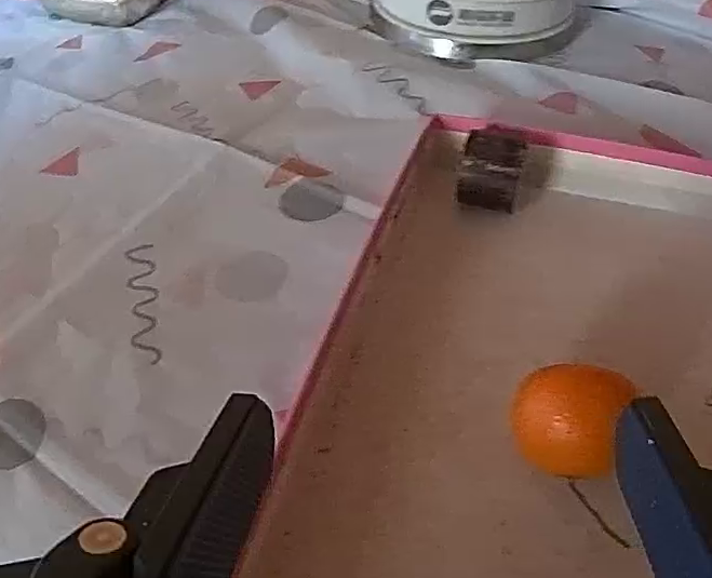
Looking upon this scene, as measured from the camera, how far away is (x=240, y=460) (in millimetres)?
104

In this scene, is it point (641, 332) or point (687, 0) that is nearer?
point (641, 332)

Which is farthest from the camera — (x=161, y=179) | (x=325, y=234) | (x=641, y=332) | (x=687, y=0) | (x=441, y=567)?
(x=687, y=0)

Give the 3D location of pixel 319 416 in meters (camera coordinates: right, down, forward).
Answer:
(-0.012, 0.042, 0.214)

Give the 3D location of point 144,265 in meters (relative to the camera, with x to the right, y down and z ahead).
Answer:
(-0.094, -0.009, 0.285)

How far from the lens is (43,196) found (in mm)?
323

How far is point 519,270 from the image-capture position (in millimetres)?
269

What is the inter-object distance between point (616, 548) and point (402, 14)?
1.149ft

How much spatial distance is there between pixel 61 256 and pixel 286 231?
0.355 feet

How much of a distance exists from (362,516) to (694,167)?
0.22 m

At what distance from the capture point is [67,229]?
0.994 feet

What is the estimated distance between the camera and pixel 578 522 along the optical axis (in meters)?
0.19

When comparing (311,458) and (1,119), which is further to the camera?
(1,119)

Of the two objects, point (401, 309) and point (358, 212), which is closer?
point (401, 309)

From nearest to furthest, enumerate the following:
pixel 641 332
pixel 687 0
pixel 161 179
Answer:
pixel 641 332
pixel 161 179
pixel 687 0

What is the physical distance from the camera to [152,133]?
0.36m

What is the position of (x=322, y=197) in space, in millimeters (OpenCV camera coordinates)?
(-16, -43, 312)

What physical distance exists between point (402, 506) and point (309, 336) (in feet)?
0.26

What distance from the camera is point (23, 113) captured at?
0.38 metres

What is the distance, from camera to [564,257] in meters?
0.27

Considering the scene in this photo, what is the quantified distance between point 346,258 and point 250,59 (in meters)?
0.20

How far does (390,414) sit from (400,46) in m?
0.28

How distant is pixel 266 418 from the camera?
0.383 feet
